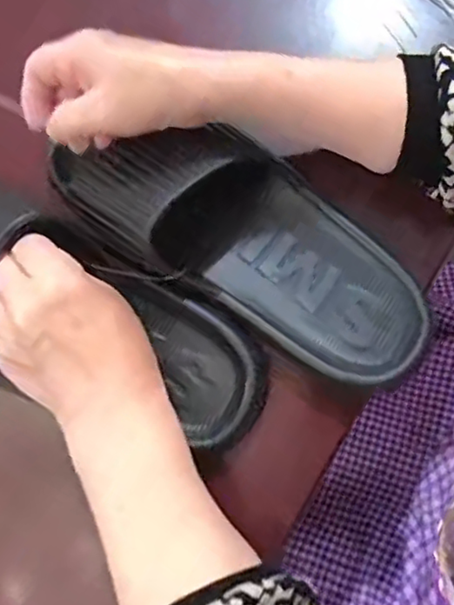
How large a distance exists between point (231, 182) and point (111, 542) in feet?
0.695

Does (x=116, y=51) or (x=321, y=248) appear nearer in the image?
(x=116, y=51)

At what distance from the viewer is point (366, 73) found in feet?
1.116

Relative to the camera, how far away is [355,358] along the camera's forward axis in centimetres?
38.0

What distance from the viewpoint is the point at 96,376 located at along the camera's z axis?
354 millimetres

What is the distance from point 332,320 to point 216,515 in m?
0.125

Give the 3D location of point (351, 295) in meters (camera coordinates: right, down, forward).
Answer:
(0.078, -0.005, 0.390)

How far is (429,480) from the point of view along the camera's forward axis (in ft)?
1.734

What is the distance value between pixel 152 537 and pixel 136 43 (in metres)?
0.266

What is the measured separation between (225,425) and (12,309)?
5.38 inches

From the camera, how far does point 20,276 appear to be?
361mm

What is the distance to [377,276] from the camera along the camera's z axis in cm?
38.8

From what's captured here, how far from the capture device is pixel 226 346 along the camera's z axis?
1.290 ft

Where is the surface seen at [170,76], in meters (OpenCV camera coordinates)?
(-0.033, -0.128, 0.345)

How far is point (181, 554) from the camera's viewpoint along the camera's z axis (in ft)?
1.081

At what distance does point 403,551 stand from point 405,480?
5.7cm

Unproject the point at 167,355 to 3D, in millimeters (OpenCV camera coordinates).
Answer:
(-35, 30, 405)

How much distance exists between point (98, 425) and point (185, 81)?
19.1 cm

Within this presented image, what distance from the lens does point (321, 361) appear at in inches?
15.01
